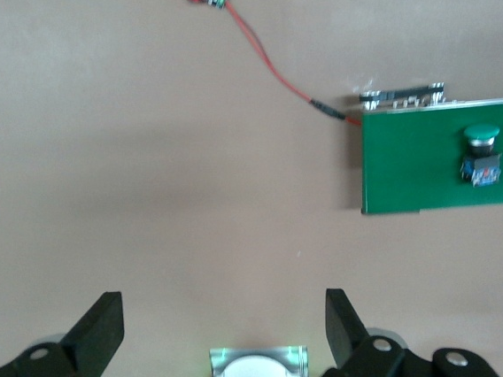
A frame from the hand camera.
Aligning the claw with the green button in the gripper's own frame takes 321 millimeters to the right and 86 millimeters up.
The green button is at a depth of 452 millimeters.
